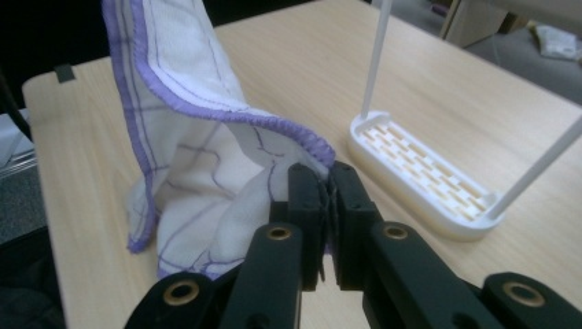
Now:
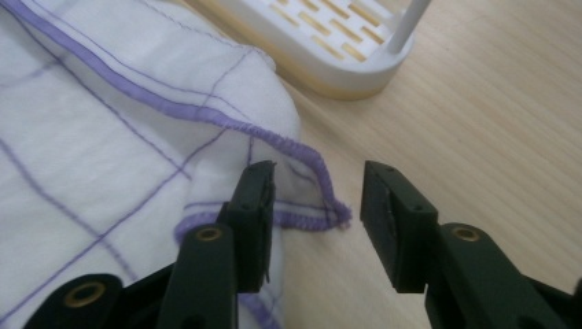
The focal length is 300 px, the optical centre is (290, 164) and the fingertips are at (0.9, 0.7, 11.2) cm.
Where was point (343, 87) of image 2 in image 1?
[456, 233]
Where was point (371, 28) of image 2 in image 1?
[474, 199]
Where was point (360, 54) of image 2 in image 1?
[468, 214]
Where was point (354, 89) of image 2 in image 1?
[463, 236]
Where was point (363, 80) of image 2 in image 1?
[469, 231]
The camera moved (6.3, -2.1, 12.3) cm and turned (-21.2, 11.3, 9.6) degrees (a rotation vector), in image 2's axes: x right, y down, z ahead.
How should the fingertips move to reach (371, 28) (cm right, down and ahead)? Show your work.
In image 1: (474, 199)
Lens distortion: small
With the camera's turn undone = (474, 199) rotated by (21.2, -11.3, -9.6) degrees = (400, 63)
Disparity in y = 63 − 28 = 35 px
Pixels from centre = 63 − 164 = -101 px
Depth = (focal length × move down − pixels from centre × move ahead) ÷ disparity = (300 × (-2.1) − (-101) × 12.3) ÷ 35 = (-630 − (-1242.3)) ÷ 35 = 612.3 ÷ 35 = 17.5 cm
Right of the camera = (x − centre x) × depth ÷ focal length = (371 − 290) × 17.5 ÷ 300 = 4.7 cm
Down from the camera = (y − centre y) × depth ÷ focal length = (28 − 164) × 17.5 ÷ 300 = -7.9 cm
From the fingertips = (right, down, depth) − fingertips = (4.7, -7.9, 17.5) − (0.9, 0.7, 11.2) = (3.8, -8.6, 6.3) cm
Between the fingers? no
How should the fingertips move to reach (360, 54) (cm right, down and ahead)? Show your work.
In image 1: (468, 214)
Lens distortion: small, but the point shifts too little to triangulate reliably
Estimated depth ≈ 16.5 cm
Right of the camera = (x − centre x) × depth ÷ focal length = (360 − 290) × 16.5 ÷ 300 = 3.9 cm
Down from the camera = (y − centre y) × depth ÷ focal length = (54 − 164) × 16.5 ÷ 300 = -6.0 cm
From the fingertips = (right, down, depth) − fingertips = (3.9, -6.0, 16.5) − (0.9, 0.7, 11.2) = (3.0, -6.7, 5.3) cm
Between the fingers? no
